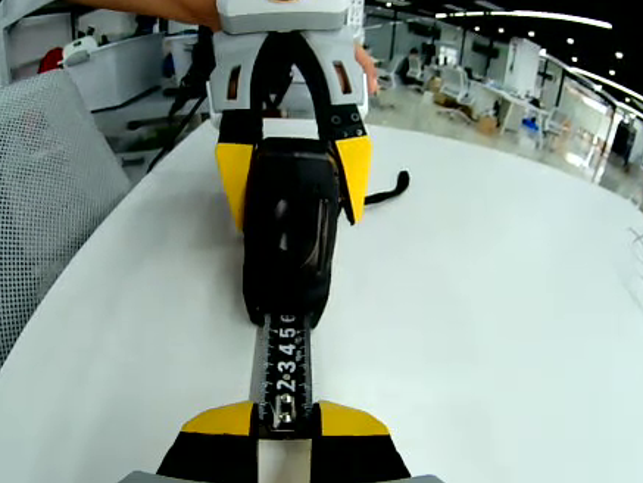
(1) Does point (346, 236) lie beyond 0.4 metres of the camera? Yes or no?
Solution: no
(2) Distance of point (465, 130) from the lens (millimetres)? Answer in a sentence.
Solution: The estimated depth of point (465, 130) from the camera is 3537 millimetres.
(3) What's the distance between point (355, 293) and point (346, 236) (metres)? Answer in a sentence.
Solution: The distance separating point (355, 293) and point (346, 236) is roughly 0.060 metres.
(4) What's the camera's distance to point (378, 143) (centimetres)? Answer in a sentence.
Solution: Point (378, 143) sits 43.2 centimetres from the camera.
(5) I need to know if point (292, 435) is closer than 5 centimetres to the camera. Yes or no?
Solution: no
